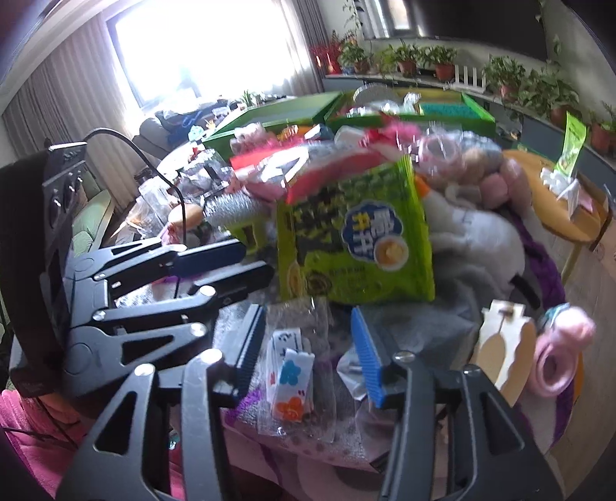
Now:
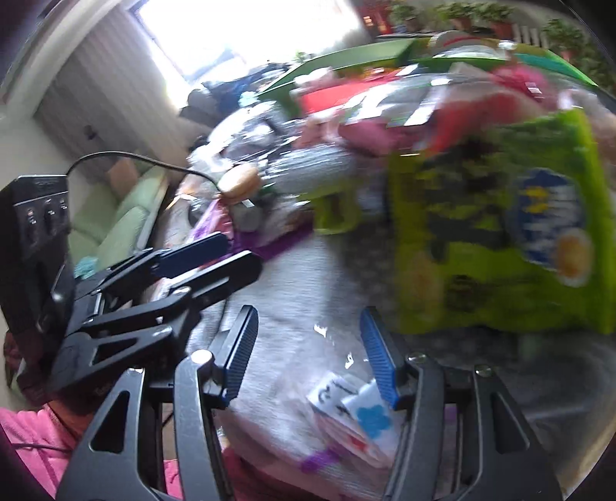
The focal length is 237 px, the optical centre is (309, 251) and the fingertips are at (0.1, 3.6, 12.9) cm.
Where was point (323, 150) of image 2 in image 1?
[240, 196]
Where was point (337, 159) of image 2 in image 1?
[249, 203]
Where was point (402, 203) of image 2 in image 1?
[284, 231]
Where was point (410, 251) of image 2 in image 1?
[287, 261]
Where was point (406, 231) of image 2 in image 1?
[285, 248]
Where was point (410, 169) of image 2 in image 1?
[290, 210]
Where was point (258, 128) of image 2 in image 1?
[200, 172]
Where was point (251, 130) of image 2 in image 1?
[195, 174]
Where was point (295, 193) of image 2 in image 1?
[223, 226]
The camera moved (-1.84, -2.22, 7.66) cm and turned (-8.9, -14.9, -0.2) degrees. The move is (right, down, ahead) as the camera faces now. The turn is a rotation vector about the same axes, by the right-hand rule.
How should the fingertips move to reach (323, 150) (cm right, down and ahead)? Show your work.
In image 1: (240, 196)
Lens distortion: too large to triangulate
Estimated depth: about 13.7 cm
Right of the camera: about 0.9 cm
Down from the camera: about -6.2 cm
Offset = (right, down, depth) - fingertips = (0.9, -6.2, 13.7) - (0.1, 3.6, 12.9) = (0.8, -9.8, 0.8) cm
Between the fingers? no
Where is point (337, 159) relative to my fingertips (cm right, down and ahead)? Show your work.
In image 1: (249, 203)
Lens distortion: too large to triangulate
Estimated depth: about 13.1 cm
Right of the camera: about 1.6 cm
Down from the camera: about -5.4 cm
Offset = (right, down, depth) - fingertips = (1.6, -5.4, 13.1) - (0.1, 3.6, 12.9) = (1.5, -9.0, 0.2) cm
Between the fingers? no
